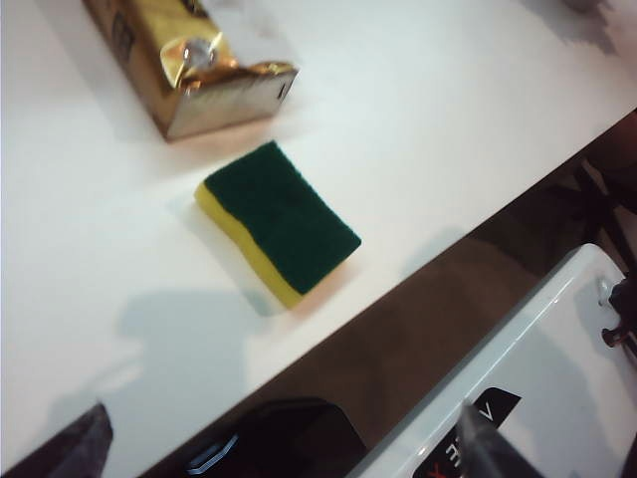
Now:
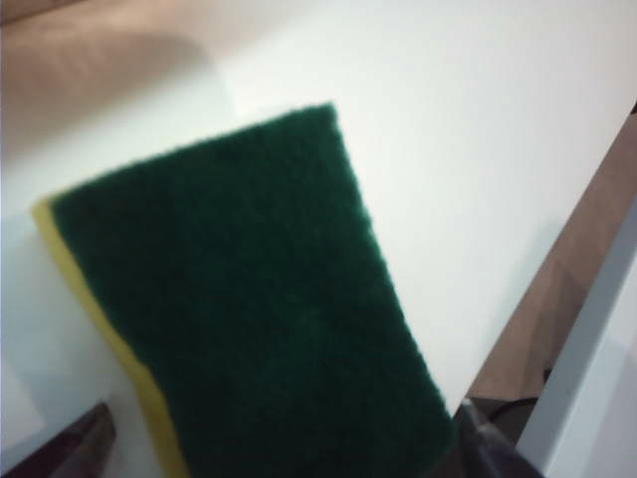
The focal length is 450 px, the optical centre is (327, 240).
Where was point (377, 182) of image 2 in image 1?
[339, 191]
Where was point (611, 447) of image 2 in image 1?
[522, 378]
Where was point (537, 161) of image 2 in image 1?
[442, 201]
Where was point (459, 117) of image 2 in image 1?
[386, 174]
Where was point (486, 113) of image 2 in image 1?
[404, 174]
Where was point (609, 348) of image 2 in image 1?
[520, 320]
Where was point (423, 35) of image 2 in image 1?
[366, 141]
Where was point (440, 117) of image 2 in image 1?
[375, 172]
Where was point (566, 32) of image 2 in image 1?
[465, 145]
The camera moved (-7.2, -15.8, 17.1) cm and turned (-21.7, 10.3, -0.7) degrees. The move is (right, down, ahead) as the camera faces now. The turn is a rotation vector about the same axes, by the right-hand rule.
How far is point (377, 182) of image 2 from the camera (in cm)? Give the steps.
Same point in image 1: (339, 191)
Lens distortion: small
Without the rotation = (339, 191) rotated by (21.7, -10.3, 0.7) degrees = (255, -1)
Shift in y = -1 − 182 = -183 px
Pixels from centre = -1 − 240 = -241 px
Depth = (focal length × move down − pixels from centre × move ahead) ÷ shift = (450 × (-15.8) − (-241) × 17.1) ÷ (-183) = (-7110 − (-4121.1)) ÷ (-183) = -2988.9 ÷ (-183) = 16.3 cm
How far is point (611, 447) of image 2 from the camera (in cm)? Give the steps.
Same point in image 1: (522, 378)
Lens distortion: small
Without the rotation = (522, 378) rotated by (21.7, -10.3, 0.7) degrees = (425, 202)
Shift in y = 202 − 447 = -245 px
Pixels from centre = 202 − 240 = -38 px
Depth = (focal length × move down − pixels from centre × move ahead) ÷ shift = (450 × (-15.8) − (-38) × 17.1) ÷ (-245) = (-7110 − (-649.8)) ÷ (-245) = -6460.2 ÷ (-245) = 26.4 cm
